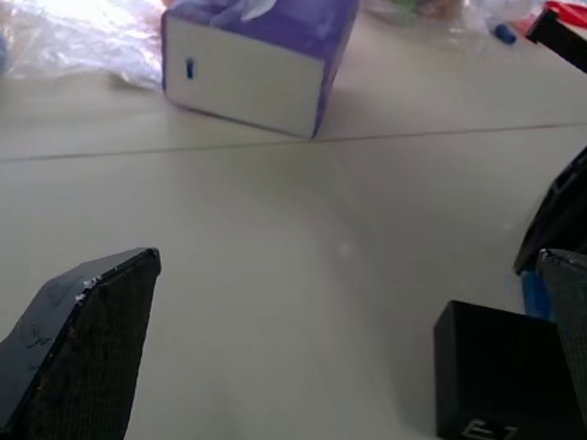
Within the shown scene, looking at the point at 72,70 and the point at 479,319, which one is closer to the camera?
the point at 479,319

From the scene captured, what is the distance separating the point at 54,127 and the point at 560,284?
0.819 ft

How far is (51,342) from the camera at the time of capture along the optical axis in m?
0.065

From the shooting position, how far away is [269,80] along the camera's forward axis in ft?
0.923

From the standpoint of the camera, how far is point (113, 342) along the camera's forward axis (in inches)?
3.09

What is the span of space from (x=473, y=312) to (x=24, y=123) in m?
0.227

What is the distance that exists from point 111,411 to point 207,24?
0.226 m

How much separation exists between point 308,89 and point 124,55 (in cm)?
10.7

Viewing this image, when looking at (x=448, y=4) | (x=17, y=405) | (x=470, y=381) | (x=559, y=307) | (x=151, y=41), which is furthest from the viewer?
(x=448, y=4)

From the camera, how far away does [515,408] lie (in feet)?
0.509

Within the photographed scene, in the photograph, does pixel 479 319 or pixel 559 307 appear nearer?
pixel 559 307

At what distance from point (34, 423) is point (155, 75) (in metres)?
0.275

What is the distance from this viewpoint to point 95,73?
32.5 centimetres

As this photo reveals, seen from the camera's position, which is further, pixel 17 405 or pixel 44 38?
pixel 44 38

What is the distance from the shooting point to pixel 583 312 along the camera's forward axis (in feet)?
0.282

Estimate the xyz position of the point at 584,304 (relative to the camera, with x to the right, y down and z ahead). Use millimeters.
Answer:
(46, 13, 86)

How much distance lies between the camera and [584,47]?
190 mm

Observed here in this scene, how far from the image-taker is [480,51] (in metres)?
0.467

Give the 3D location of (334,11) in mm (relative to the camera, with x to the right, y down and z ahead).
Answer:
(22, -110, 291)

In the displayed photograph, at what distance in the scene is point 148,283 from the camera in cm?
9.5

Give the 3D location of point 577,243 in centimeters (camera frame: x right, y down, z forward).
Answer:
(11.4, 1.0, 21.9)

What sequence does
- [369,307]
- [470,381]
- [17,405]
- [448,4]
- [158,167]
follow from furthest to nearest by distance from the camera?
[448,4]
[158,167]
[369,307]
[470,381]
[17,405]

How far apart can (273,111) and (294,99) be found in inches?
0.57
